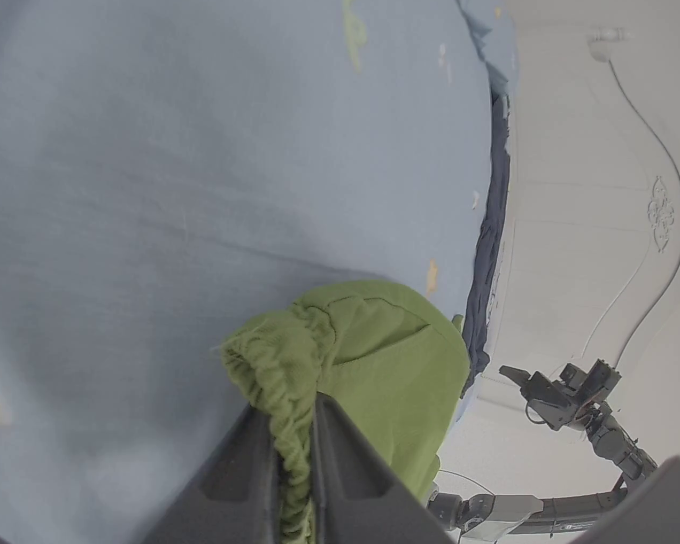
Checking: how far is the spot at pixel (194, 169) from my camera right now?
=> 73 millimetres
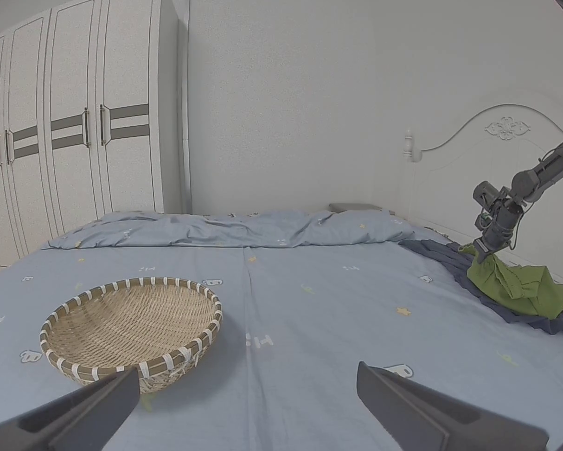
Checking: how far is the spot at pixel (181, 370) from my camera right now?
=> 233 millimetres
